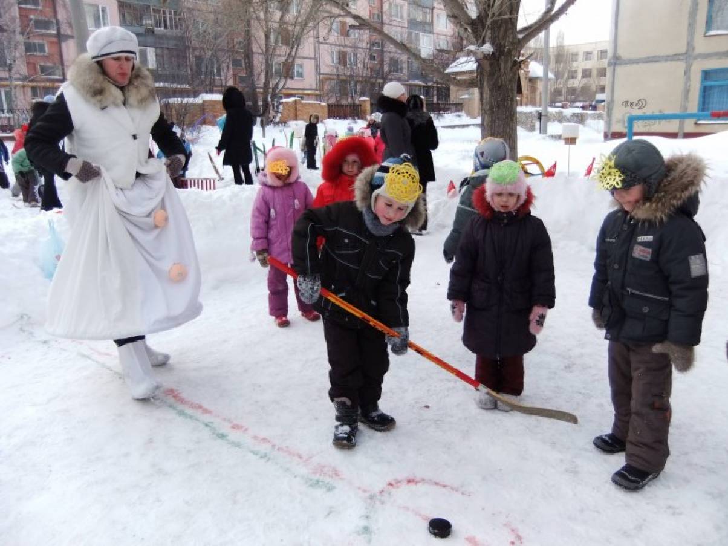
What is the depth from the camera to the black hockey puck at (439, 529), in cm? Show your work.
Opposite edges: (427, 527), (452, 527)
True span parallel to the image plane: about 10.1 cm
Span in the image = 452 - 427 = 25 px
Focal length: about 560 px
Distance from the camera = focal length * true span / span in the image = 560 * 10.1 / 25 = 226.2 cm
